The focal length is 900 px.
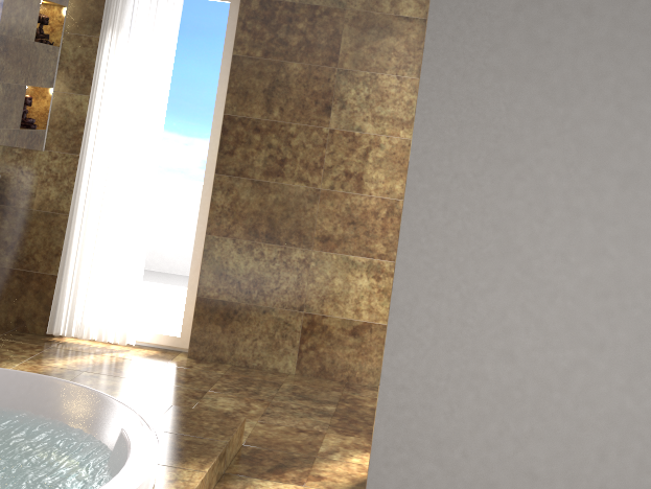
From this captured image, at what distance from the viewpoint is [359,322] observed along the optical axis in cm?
541

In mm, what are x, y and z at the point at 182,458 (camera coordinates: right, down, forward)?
(-539, 791, 3749)

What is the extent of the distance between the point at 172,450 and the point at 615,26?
2863 mm

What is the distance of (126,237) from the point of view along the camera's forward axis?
5.50m

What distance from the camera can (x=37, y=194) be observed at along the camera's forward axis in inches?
220

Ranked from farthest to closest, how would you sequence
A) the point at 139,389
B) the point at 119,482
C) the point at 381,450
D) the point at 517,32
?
1. the point at 139,389
2. the point at 119,482
3. the point at 381,450
4. the point at 517,32

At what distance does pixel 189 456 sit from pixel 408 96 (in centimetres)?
240

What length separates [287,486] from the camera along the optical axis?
3.93m

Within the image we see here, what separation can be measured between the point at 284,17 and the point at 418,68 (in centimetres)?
86

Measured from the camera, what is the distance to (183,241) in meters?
8.17

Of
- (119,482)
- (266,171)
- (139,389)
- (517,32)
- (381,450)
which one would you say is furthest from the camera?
(266,171)

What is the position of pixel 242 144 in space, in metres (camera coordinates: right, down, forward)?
(-0.49, -0.59, 5.38)

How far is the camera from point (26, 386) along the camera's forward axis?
13.9 ft

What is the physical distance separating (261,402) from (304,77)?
5.92 feet

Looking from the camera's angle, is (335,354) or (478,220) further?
(335,354)

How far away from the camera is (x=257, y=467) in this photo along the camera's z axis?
4083 millimetres

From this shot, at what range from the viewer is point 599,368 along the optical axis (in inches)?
57.6

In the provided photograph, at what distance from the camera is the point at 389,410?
152 cm

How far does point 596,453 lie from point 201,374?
397 centimetres

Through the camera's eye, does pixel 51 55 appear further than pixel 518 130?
Yes

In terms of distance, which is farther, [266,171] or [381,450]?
[266,171]

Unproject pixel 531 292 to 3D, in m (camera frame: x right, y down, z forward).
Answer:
(0.33, 0.07, 1.46)

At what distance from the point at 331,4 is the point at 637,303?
4.08 meters
